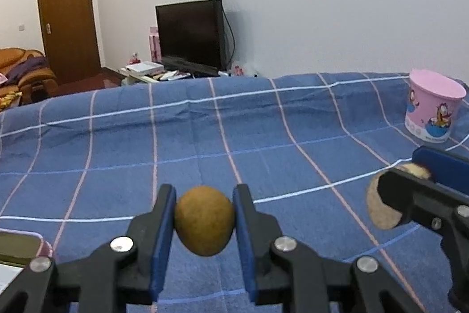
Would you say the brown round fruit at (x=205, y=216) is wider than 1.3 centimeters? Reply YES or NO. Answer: YES
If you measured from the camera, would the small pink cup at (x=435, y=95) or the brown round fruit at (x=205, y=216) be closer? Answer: The brown round fruit
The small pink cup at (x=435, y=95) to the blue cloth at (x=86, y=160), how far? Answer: 48.2 centimeters
